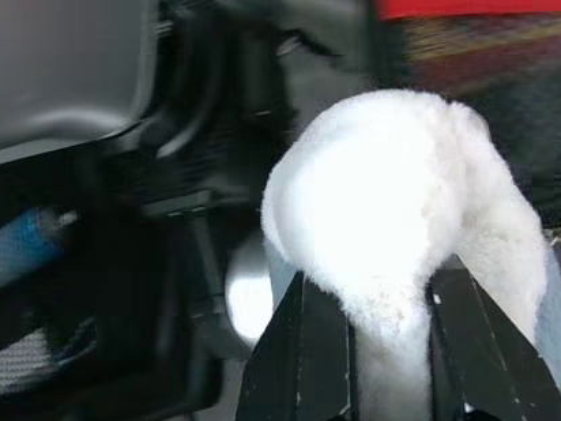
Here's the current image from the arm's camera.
**Point to a white fluffy tuft.**
(x=403, y=215)

**From this vantage point, how far off is the point at (x=251, y=376) (meters)? No need to be exact.**
0.07m

